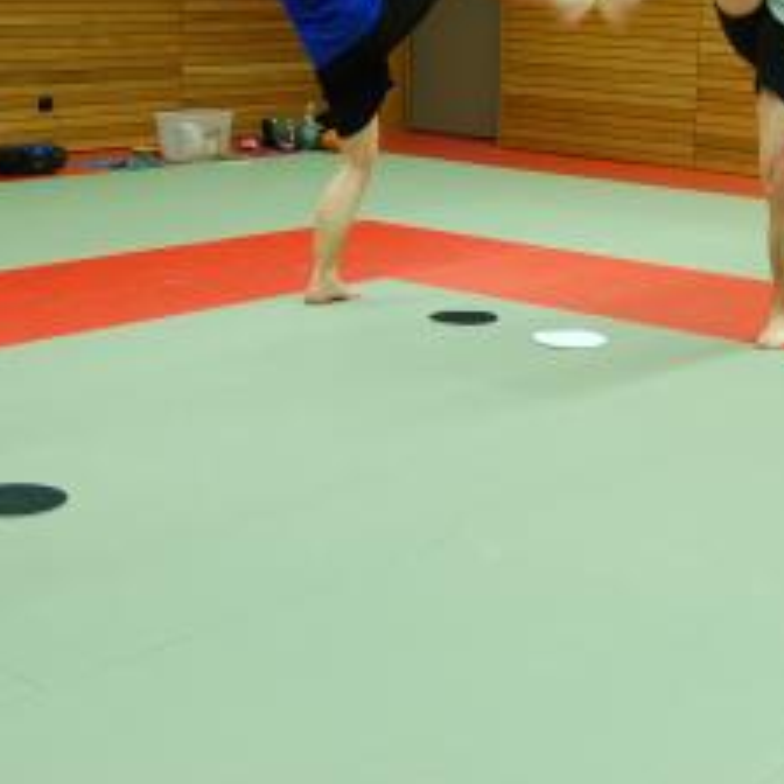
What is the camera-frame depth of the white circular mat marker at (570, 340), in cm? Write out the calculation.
Edges: (532, 338), (607, 338)
Physical size parallel to the image plane ~ 21.6 cm
Apparent size = 607 - 532 = 75 px
Focal length ~ 1540 px
Depth = focal length * physical size / apparent size = 1540 * 21.6 / 75 = 443.5 cm
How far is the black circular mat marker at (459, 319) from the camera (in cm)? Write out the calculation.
Edges: (429, 318), (498, 318)
Physical size parallel to the image plane ~ 21.0 cm
Apparent size = 498 - 429 = 69 px
Depth = focal length * physical size / apparent size = 1540 * 21.0 / 69 = 468.7 cm
